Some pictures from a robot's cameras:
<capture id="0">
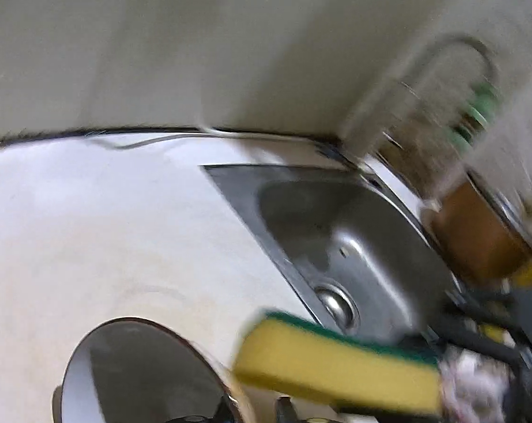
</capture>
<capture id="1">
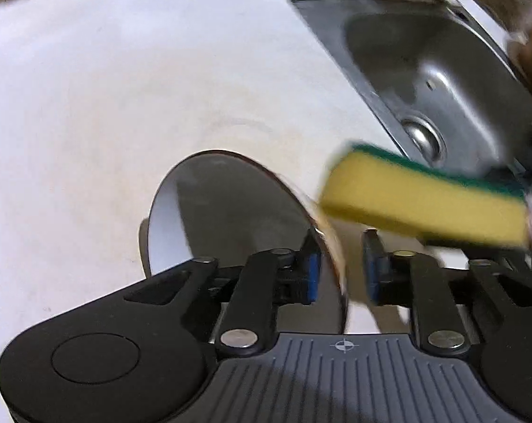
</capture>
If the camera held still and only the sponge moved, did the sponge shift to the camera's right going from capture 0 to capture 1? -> yes
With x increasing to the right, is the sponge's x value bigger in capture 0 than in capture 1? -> no
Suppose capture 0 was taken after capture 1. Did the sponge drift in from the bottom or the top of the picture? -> the top
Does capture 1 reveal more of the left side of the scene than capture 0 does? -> yes
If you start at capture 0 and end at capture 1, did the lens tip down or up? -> down
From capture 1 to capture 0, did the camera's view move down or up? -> up
